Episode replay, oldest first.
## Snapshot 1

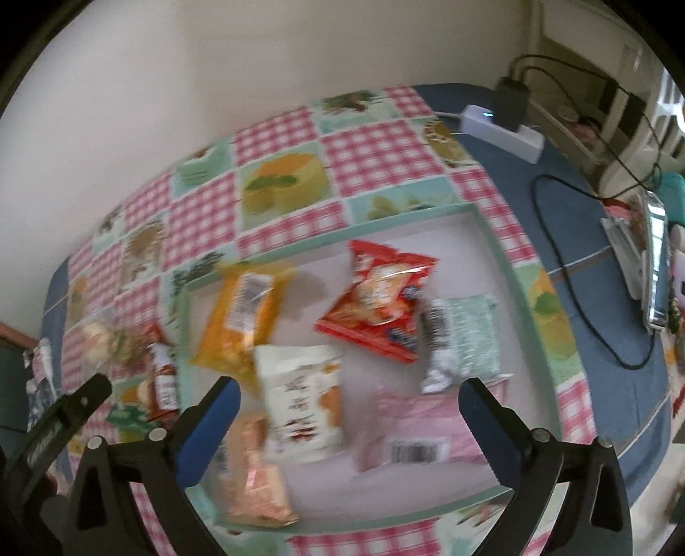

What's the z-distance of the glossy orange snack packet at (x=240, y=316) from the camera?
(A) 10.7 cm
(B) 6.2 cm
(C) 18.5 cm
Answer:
(C)
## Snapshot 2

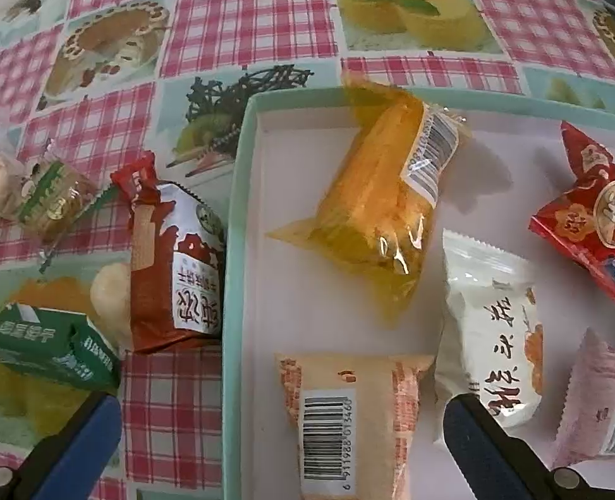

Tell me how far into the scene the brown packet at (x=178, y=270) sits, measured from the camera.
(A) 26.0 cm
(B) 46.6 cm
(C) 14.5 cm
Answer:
(C)
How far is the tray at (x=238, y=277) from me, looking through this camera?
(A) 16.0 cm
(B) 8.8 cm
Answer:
(A)
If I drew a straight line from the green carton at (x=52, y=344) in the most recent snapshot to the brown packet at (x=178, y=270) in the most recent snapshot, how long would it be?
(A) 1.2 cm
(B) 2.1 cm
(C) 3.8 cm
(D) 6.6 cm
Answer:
(D)
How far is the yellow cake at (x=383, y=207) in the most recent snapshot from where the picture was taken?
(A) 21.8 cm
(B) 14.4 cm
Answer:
(B)
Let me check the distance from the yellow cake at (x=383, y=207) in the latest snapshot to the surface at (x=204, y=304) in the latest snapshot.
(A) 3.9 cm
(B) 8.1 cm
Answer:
(B)
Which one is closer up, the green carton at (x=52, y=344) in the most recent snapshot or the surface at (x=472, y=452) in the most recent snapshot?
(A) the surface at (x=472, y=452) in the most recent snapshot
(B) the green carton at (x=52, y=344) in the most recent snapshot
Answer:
(A)
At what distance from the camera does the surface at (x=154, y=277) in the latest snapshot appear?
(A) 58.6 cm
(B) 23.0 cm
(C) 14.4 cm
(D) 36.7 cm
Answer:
(C)
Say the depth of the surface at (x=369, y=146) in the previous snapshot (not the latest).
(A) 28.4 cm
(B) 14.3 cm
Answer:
(A)
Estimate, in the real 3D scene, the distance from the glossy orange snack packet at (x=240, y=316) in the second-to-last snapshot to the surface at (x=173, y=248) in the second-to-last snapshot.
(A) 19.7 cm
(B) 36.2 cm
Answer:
(A)
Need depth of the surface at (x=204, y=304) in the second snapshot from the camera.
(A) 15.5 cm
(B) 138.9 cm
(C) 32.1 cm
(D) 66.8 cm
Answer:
(A)
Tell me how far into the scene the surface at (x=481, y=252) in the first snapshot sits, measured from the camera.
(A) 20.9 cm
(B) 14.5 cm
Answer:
(A)
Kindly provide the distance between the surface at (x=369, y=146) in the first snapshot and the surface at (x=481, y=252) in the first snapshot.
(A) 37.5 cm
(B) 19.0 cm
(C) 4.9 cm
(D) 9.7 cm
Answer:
(B)
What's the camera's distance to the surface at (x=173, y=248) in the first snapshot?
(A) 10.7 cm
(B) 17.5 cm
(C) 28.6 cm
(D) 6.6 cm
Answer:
(C)
